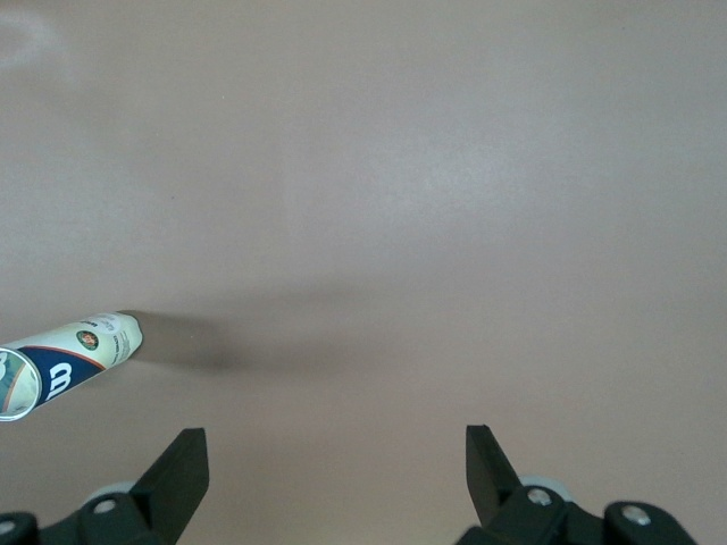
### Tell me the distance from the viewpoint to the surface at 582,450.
about 643 millimetres

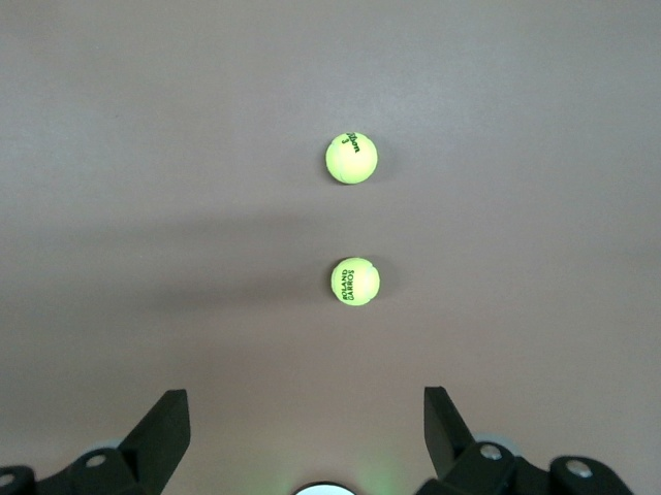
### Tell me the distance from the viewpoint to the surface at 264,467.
about 681 millimetres

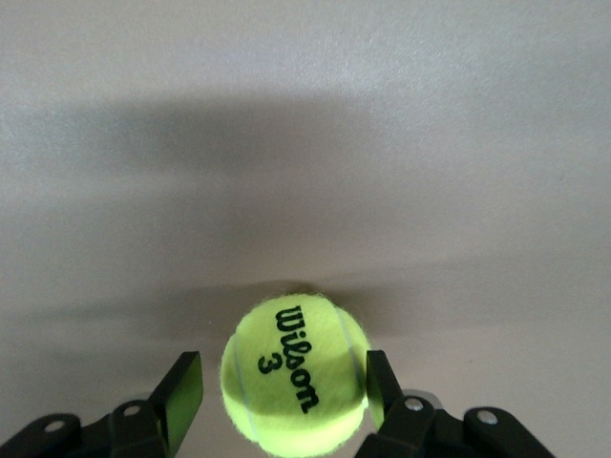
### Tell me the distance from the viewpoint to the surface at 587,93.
about 159 millimetres

